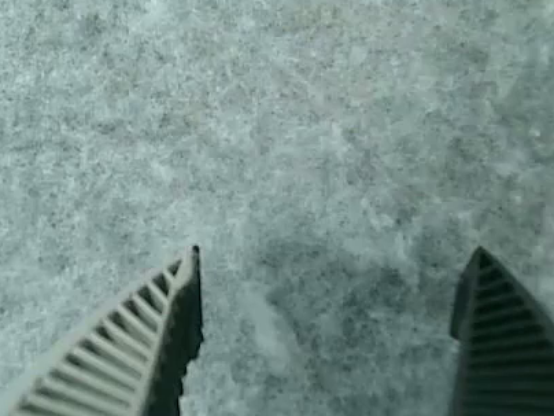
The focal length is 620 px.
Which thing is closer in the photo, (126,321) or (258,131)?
(126,321)

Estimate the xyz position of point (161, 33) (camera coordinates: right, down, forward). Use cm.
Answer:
(-2.9, -4.4, 15.3)

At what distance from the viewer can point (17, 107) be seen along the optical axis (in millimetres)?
154

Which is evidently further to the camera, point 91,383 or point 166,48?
point 166,48

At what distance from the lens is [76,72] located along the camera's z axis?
0.503 feet

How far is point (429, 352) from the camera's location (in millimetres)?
137

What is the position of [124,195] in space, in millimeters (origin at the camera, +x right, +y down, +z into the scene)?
(-37, -3, 148)

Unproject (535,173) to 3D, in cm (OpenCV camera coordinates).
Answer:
(5.8, -0.8, 14.0)

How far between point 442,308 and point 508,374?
48 millimetres

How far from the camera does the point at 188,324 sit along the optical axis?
0.374 ft

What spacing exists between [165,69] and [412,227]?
71mm

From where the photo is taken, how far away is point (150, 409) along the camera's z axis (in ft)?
0.292

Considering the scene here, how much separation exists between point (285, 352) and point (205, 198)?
0.040 metres

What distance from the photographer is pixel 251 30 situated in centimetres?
15.1

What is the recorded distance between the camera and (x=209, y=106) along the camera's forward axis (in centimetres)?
14.9

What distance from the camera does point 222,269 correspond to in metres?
0.144

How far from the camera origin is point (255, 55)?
0.492 feet

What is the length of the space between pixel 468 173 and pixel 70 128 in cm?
9.6

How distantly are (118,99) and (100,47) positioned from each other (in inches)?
0.58

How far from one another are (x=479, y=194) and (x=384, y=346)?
0.040 metres

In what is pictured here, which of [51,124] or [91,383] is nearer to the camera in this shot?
[91,383]
